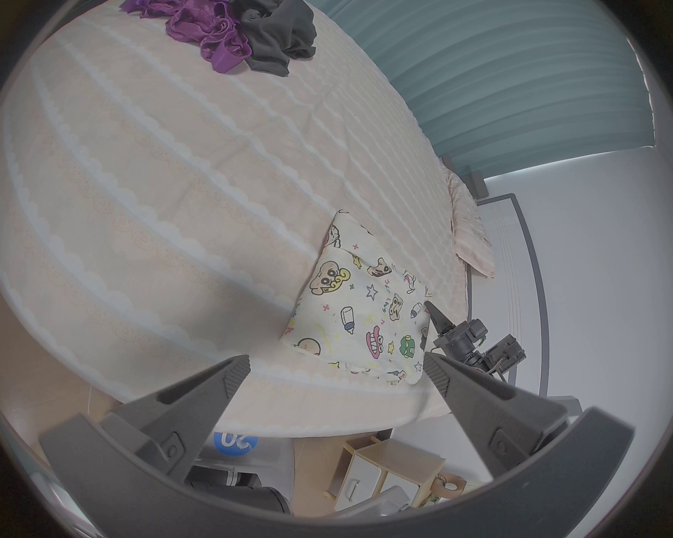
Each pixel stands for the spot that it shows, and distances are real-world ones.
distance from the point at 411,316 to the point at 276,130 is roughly 39 centimetres
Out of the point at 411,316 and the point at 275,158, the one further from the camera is the point at 411,316.
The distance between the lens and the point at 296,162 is 24 centimetres.
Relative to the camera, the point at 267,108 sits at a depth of 21 centimetres.
